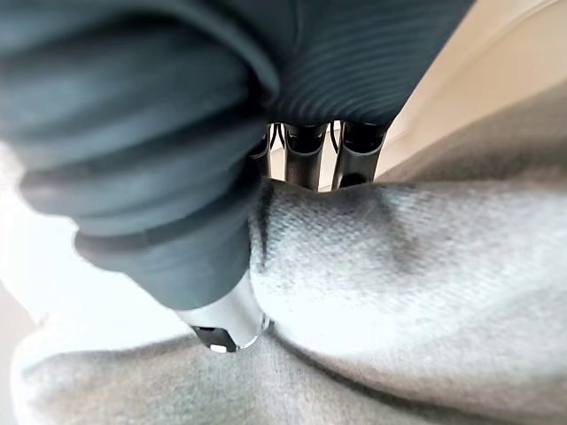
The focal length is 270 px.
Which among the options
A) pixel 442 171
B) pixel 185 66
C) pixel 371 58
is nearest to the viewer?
pixel 185 66

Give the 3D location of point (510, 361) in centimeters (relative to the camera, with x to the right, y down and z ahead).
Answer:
(7.3, 4.3, 8.3)

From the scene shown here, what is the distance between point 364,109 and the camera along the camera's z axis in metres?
0.084

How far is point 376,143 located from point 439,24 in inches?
2.38

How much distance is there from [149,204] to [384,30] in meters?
0.059

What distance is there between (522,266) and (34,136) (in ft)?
0.364

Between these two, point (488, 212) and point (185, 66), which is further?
point (488, 212)

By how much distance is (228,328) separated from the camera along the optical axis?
0.281 feet

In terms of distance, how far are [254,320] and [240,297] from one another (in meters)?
0.014

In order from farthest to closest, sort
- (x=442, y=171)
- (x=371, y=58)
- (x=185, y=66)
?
(x=442, y=171) > (x=371, y=58) > (x=185, y=66)

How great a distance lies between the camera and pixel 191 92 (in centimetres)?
4.4

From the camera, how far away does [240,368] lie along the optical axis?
98 mm

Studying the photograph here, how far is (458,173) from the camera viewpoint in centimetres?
9.0

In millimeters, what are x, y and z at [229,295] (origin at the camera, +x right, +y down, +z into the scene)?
(-14, 21, 79)

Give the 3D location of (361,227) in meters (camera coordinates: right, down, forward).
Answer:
(0.026, 0.001, 0.082)

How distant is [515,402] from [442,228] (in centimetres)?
6.5

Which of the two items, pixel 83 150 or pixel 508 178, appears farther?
pixel 508 178

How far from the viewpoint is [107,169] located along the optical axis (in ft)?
0.149

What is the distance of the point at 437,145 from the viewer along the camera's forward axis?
0.101 metres

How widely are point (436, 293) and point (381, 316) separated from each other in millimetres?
17

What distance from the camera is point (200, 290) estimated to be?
0.071 m

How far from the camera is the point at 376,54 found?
61 mm

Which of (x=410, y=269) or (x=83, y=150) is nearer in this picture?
(x=83, y=150)
